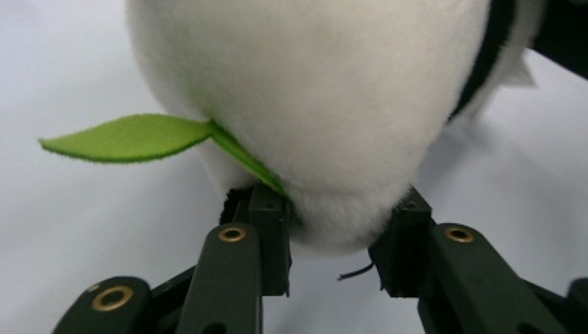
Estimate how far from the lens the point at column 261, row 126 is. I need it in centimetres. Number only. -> 8.6
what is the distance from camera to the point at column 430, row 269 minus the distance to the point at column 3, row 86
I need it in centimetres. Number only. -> -9.1
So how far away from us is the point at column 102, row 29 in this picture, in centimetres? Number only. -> 21.2
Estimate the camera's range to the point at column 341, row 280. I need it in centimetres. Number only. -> 14.9
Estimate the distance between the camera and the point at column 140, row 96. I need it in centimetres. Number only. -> 18.5
